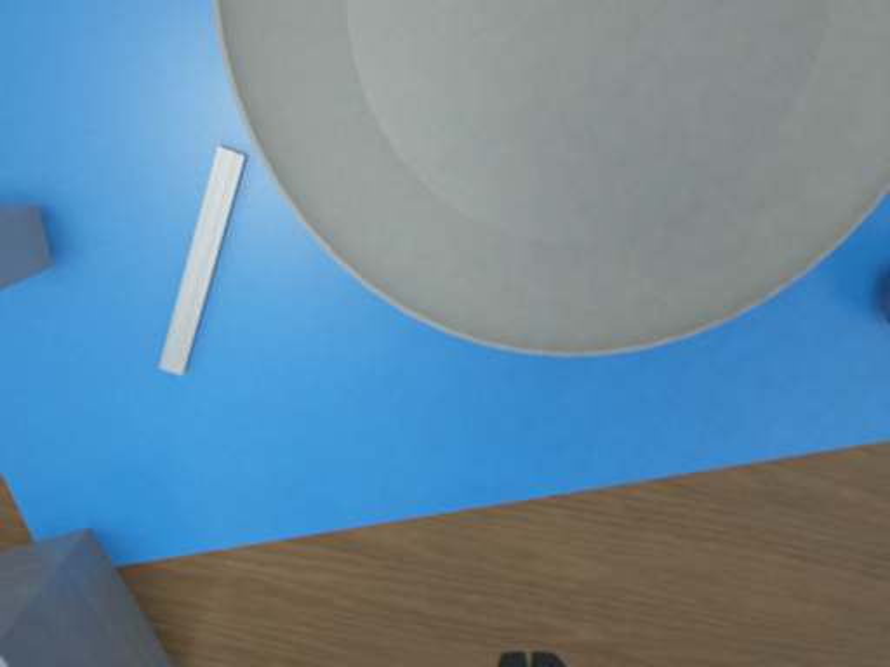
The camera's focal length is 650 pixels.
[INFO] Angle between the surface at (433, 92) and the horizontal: 0°
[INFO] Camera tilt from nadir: 20°
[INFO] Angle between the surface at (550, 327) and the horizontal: 23°
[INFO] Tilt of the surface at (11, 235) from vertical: 0°
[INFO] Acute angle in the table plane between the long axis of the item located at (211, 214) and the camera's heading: 24°
